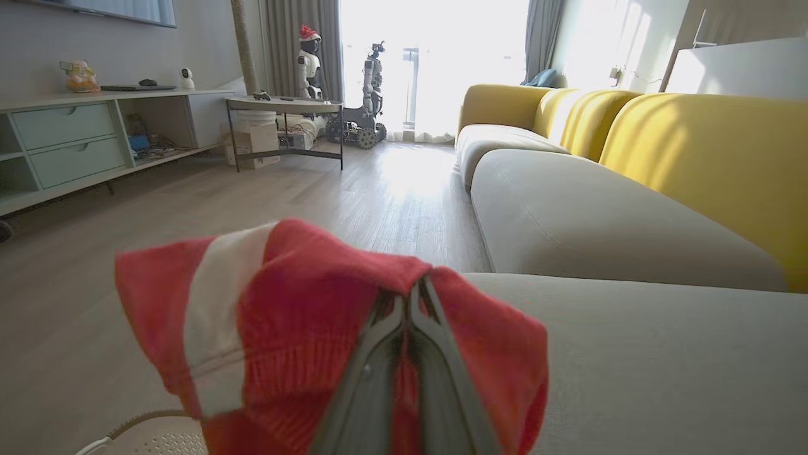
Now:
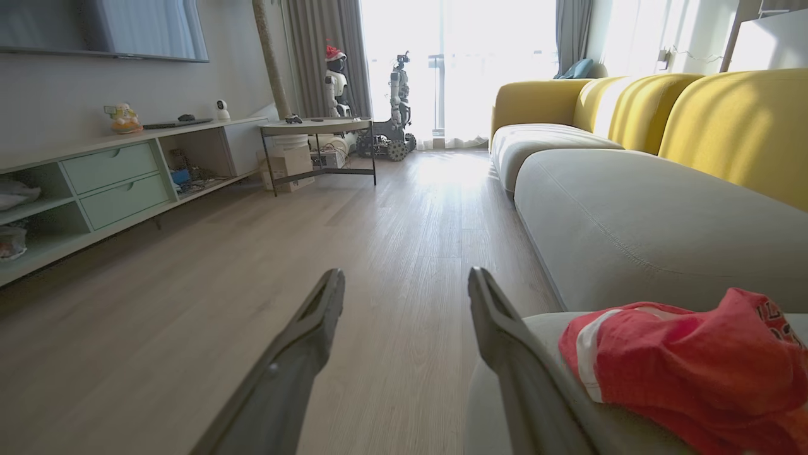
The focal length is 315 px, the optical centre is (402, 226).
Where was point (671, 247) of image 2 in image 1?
[581, 231]
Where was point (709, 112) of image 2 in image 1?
[640, 127]
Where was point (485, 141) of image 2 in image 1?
[452, 138]
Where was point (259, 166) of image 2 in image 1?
[223, 140]
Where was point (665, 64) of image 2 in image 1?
[616, 81]
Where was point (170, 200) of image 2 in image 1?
[126, 165]
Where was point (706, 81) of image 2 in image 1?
[642, 99]
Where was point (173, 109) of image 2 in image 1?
[135, 72]
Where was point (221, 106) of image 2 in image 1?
[186, 74]
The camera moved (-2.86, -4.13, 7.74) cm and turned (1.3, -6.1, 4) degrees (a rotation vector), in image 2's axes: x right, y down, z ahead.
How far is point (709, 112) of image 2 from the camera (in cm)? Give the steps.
Match in image 1: (640, 127)
Lens distortion: too large to triangulate
Depth ~ 110.6 cm
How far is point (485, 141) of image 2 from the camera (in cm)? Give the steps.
Match in image 1: (452, 138)
Lens distortion: small
Corrected for the turn = (452, 138) rotated by (-1.3, 6.1, -4) degrees = (480, 139)
Shift in x = 480 - 485 = -5 px, too small to triangulate
Depth ~ 383.9 cm
